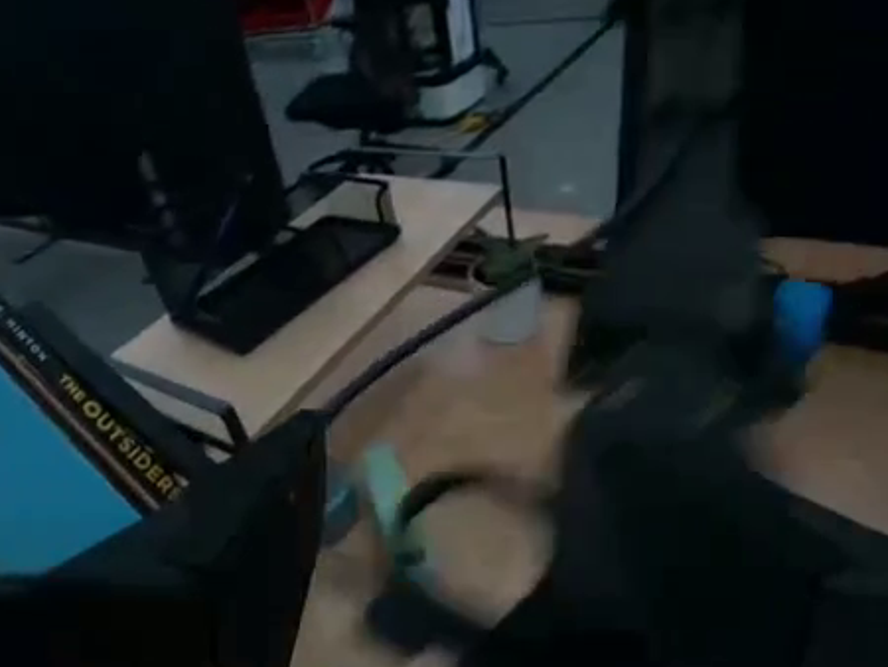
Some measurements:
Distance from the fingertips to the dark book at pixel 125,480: 32 cm.
